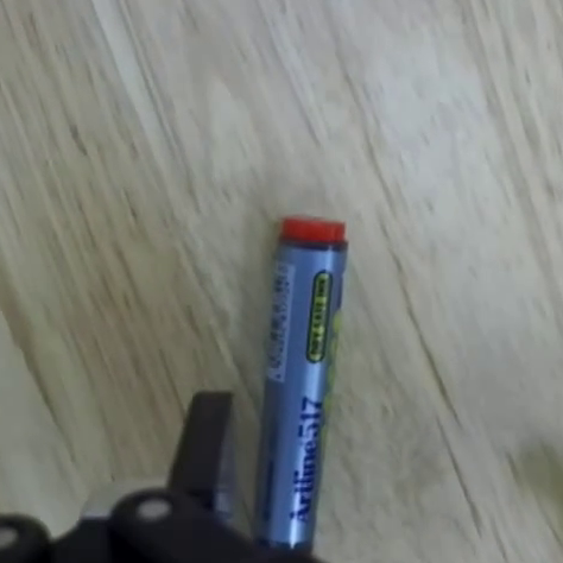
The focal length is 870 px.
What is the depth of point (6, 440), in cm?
24.7
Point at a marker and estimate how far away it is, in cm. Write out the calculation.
Pixel: (299, 393)
Endpoints: (267, 379), (328, 386)
Apparent size = √((328 − 267)² + (386 − 379)²) = 61 px
Actual size ≈ 1.7 cm
Depth = focal length × actual size / apparent size = 870 × 1.7 / 61 = 24.2 cm
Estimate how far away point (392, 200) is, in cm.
24.2
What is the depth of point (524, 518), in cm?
26.4
